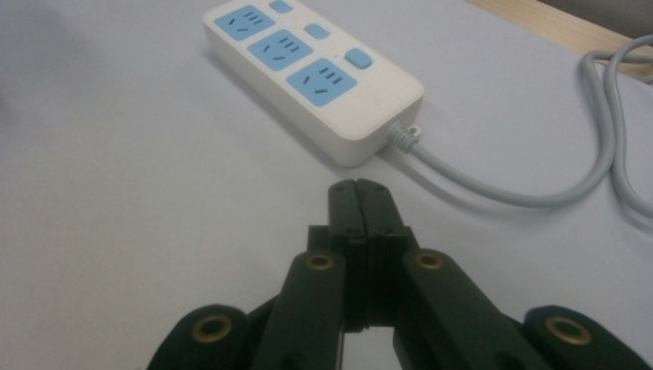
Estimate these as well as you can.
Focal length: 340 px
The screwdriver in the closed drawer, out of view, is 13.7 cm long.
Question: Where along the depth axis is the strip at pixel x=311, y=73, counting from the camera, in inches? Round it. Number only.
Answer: 9

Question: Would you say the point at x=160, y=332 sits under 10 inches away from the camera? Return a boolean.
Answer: true

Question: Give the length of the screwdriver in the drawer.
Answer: 13.7 cm

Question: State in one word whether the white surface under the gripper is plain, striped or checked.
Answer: plain

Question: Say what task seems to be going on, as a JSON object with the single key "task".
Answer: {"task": "reaching toward the power strip with the gripper"}

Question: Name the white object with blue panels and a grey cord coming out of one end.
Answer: a power strip

